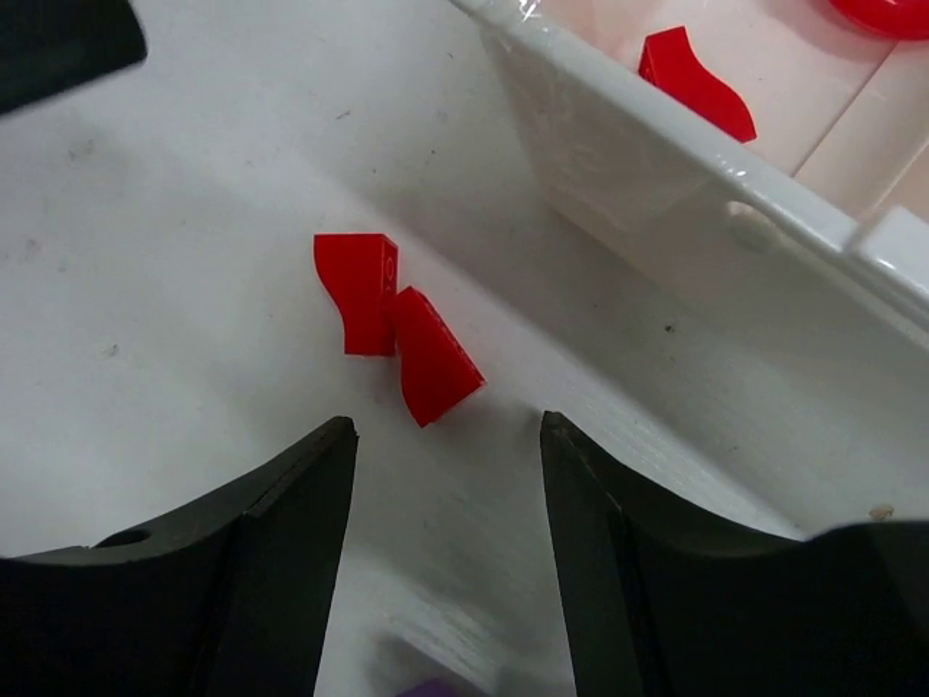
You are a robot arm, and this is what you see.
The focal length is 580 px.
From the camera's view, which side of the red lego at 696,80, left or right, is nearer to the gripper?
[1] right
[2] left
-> [2] left
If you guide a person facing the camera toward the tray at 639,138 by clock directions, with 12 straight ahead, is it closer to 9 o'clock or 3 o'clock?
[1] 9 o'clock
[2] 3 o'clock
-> [1] 9 o'clock
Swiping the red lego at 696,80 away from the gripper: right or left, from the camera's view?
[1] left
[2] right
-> [2] right
